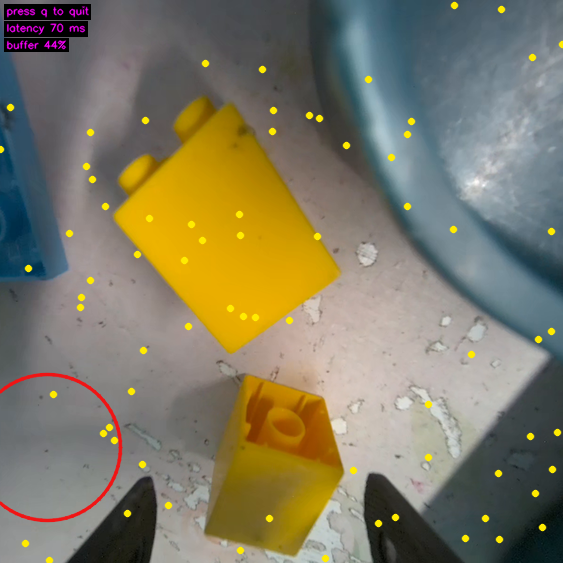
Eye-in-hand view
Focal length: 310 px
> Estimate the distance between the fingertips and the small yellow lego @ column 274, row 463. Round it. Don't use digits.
One centimetre
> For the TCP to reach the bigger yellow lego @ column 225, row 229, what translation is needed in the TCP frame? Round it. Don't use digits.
One centimetre to the left, then seven centimetres up, then zero centimetres forward
